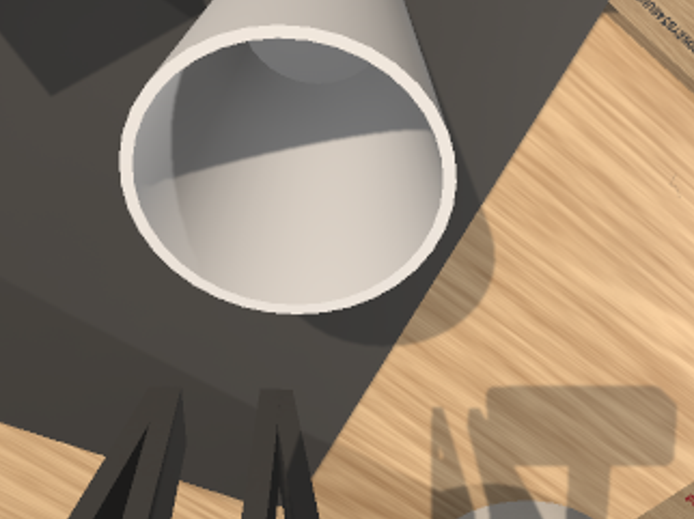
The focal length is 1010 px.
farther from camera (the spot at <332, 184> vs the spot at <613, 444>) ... spot at <613, 444>
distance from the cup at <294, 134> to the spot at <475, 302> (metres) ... 0.118
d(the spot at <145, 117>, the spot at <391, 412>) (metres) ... 0.227
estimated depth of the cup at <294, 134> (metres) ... 0.308
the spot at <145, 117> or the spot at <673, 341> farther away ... spot at <673, 341>
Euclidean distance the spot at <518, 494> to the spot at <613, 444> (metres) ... 0.049
